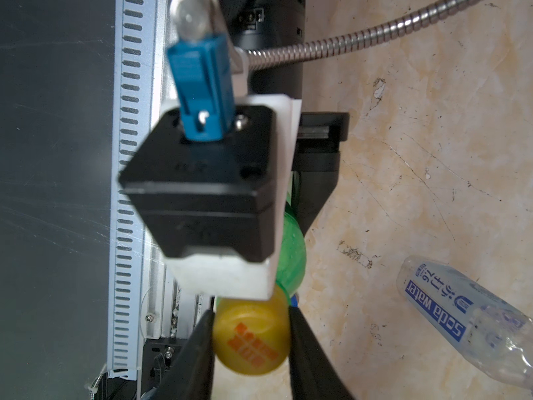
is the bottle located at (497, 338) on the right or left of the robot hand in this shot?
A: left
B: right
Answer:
B
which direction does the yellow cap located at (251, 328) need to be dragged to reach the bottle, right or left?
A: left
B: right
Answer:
B
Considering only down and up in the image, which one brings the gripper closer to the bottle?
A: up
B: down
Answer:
B
